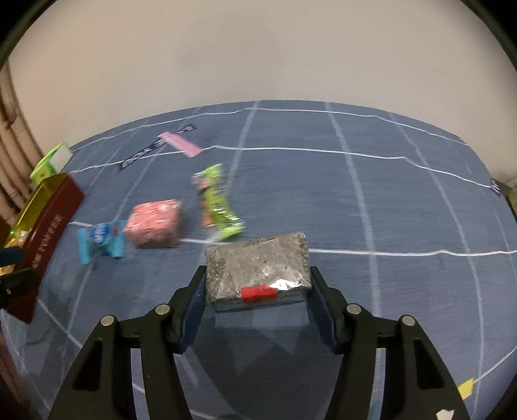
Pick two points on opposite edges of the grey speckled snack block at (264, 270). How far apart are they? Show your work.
Physical size ≈ 5.3 cm
Opposite edges: (206, 279), (307, 265)
Size in pixels = √((307 − 206)² + (279 − 265)²) = 102 px
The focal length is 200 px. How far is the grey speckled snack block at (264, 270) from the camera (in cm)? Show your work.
Distance = focal length × physical size ÷ size in pixels = 200 × 5.3 ÷ 102 = 10.4 cm
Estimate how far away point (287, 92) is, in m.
0.304
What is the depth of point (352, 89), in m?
0.270
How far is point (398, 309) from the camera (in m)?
0.100
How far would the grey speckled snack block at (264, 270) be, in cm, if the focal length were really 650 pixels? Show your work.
Distance = focal length × physical size ÷ size in pixels = 650 × 5.3 ÷ 102 = 33.8 cm
